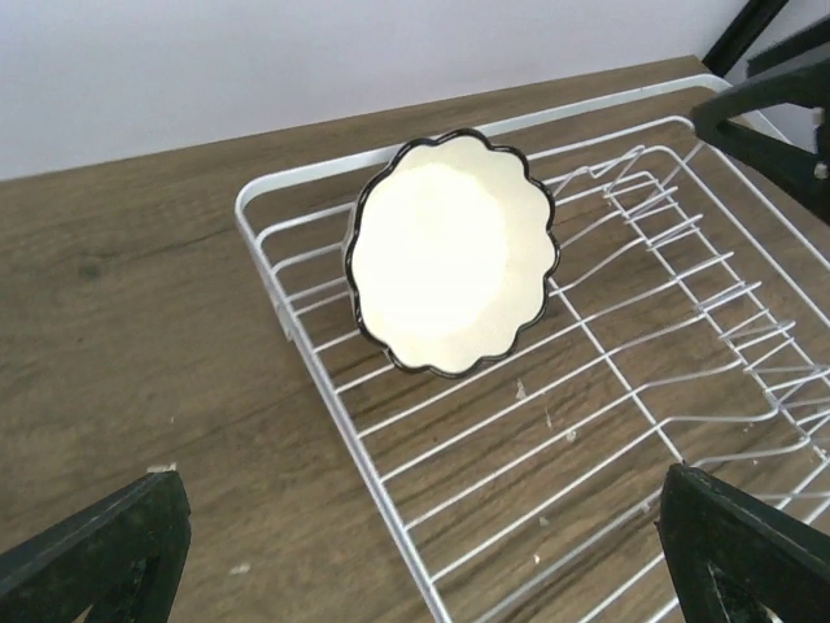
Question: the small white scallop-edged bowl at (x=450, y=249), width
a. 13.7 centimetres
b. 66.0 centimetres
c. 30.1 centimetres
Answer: a

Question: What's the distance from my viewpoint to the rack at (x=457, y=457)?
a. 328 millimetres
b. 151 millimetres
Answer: a

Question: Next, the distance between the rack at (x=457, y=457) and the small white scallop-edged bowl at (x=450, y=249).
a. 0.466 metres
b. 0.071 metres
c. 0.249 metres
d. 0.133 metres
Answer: d

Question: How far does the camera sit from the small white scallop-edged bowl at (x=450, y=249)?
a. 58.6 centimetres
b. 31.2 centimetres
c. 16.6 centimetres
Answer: b

